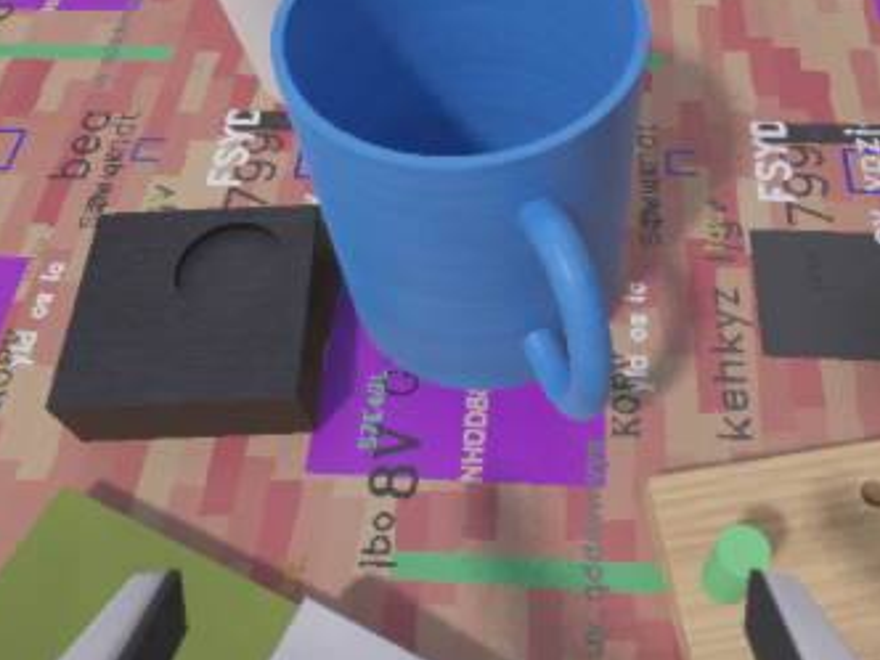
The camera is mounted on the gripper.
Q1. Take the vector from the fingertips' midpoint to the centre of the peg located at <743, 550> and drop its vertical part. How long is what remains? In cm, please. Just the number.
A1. 6.4

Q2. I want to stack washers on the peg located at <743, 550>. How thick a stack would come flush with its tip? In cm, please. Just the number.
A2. 2.6

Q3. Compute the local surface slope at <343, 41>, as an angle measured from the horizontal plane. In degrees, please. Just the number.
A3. 90

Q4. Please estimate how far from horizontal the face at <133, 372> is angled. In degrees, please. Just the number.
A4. 0

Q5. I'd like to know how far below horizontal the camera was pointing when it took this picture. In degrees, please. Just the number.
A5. 60

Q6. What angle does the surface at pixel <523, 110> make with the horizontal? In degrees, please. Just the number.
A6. 90

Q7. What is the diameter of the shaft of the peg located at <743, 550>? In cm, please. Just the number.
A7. 1.2

